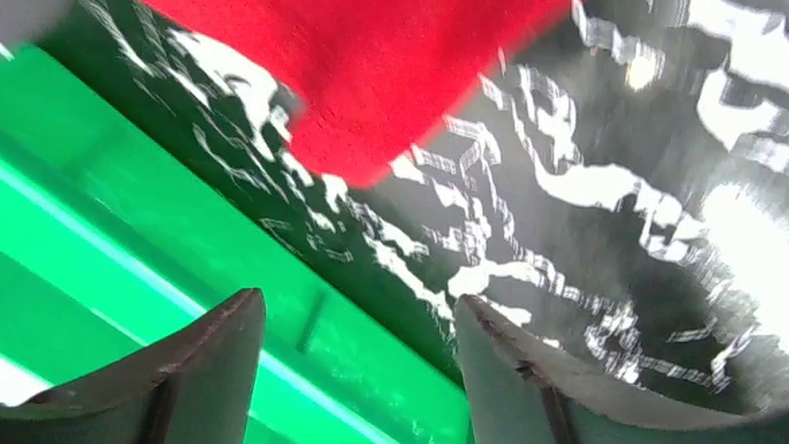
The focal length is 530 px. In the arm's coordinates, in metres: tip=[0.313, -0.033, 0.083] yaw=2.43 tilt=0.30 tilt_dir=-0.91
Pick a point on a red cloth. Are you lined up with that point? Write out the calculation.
Red cloth: pixel (374, 7)
Going straight down, the gripper lands at: (419, 147)
Gap right in the image ≈ -0.017 m
Gap up in the image ≈ 0.054 m
Image right, in the arm's axes = (cos(yaw), sin(yaw)) = (cos(2.43), sin(2.43)) = (-0.757, 0.653)
Image up, in the arm's axes = (-sin(yaw), cos(yaw)) = (-0.653, -0.757)
Move = gap right × image right + gap up × image up = -0.017 × (-0.757, 0.653) + 0.054 × (-0.653, -0.757) = (-0.022, -0.052) m
Target = tip + move = (0.313, -0.033) + (-0.022, -0.052) = (0.291, -0.085) m
Length of the move = √((-0.022)² + (-0.052)²) = 0.056 m
Lined up (within 0.02 m)? 0.056 ≥ 0.02, so no
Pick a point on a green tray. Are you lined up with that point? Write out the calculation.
Green tray: pixel (36, 254)
Going straight down, the gripper lands at: (419, 147)
Gap right in the image ≈ -0.262 m
Gap up in the image ≈ -0.154 m
Image right, in the arm's axes = (cos(yaw), sin(yaw)) = (cos(2.43), sin(2.43)) = (-0.757, 0.653)
Image up, in the arm's axes = (-sin(yaw), cos(yaw)) = (-0.653, -0.757)
Move = gap right × image right + gap up × image up = -0.262 × (-0.757, 0.653) + (-0.154) × (-0.653, -0.757) = (0.299, -0.055) m
Target = tip + move = (0.313, -0.033) + (0.299, -0.055) = (0.612, -0.088) m
Length of the move = √(0.299² + (-0.055)²) = 0.304 m
Lined up (within 0.02 m)? 0.304 ≥ 0.02, so no
